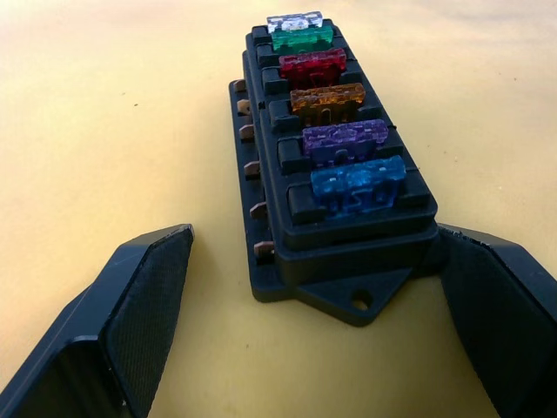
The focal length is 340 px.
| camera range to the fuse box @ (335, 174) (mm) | 83 |
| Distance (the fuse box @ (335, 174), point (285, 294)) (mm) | 33 |
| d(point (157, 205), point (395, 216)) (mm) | 79 |
